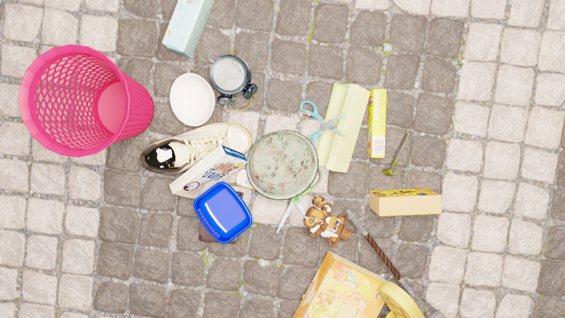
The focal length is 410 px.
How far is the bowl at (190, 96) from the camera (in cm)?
86.4
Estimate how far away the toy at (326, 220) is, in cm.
87.8
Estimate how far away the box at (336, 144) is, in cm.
87.1
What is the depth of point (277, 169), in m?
0.832
